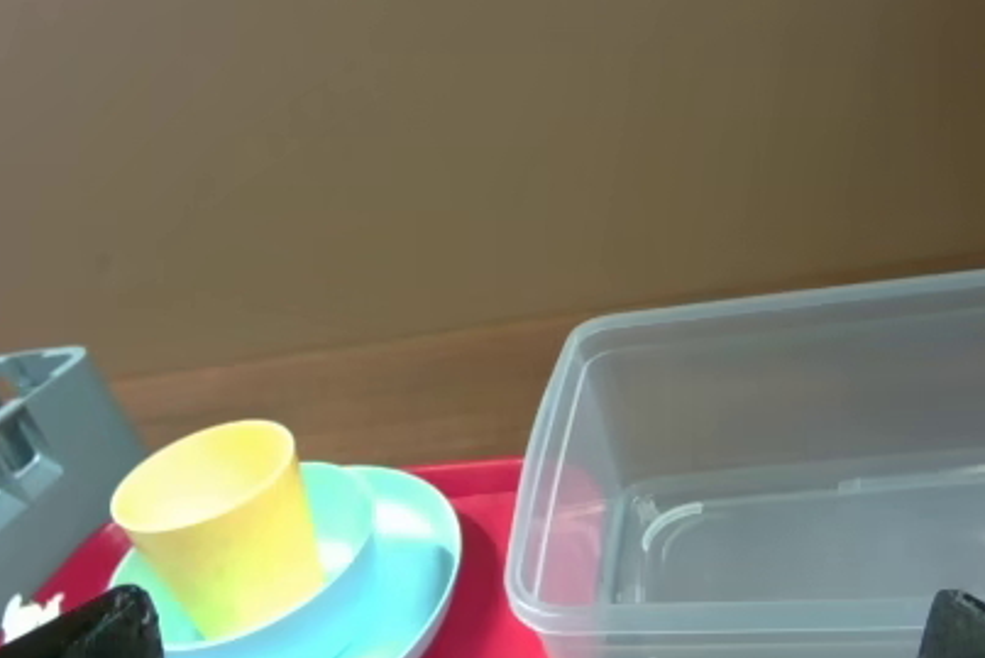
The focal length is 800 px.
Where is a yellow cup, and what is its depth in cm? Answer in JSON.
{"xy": [213, 517], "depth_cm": 29.7}
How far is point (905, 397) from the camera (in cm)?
35.7
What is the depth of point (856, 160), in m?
0.567
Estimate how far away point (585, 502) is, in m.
0.299
